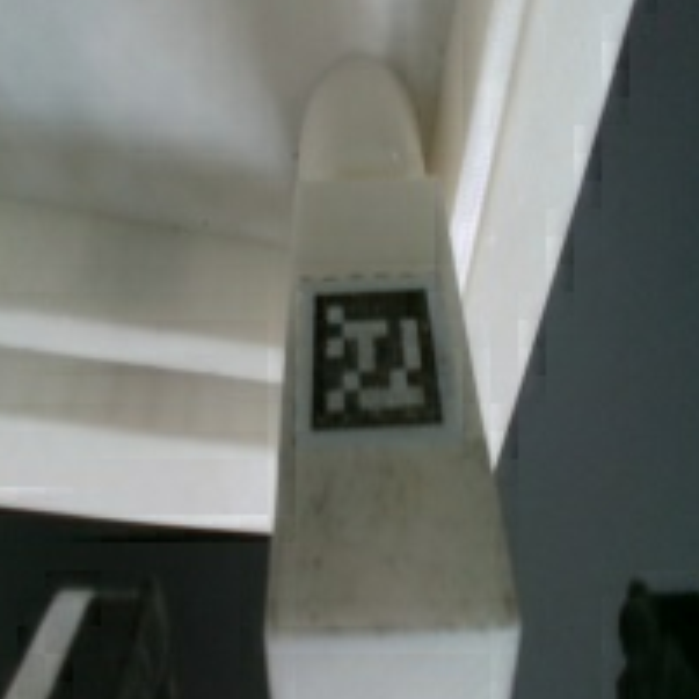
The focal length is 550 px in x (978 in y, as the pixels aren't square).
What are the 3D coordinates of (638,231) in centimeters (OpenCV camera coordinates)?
(8.8, -2.0, 16.7)

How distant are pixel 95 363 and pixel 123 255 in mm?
18

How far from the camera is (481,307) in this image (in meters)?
0.14

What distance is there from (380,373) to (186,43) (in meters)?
0.08

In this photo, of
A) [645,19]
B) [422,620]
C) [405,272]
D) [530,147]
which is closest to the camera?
[422,620]

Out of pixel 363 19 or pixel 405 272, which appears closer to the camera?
pixel 405 272

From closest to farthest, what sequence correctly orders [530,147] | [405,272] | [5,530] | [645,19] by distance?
[405,272] → [530,147] → [645,19] → [5,530]

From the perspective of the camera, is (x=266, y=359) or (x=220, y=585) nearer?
(x=266, y=359)

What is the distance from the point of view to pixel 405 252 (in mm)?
102

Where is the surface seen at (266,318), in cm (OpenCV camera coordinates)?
(-2.1, -0.5, 14.1)

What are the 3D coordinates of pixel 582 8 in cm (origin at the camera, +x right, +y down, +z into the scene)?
(4.6, -3.8, 10.9)

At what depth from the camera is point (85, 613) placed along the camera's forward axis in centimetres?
7.7

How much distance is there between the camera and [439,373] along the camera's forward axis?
0.283 feet

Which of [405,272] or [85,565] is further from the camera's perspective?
[85,565]

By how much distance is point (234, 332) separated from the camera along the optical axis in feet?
0.45

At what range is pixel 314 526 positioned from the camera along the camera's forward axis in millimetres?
72

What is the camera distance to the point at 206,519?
15.7 cm

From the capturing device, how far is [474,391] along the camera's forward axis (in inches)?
3.31

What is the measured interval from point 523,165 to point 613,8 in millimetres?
24

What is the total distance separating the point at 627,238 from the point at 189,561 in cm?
16.3

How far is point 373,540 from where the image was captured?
0.234ft

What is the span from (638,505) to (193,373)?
17.2 centimetres

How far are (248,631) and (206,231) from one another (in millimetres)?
110
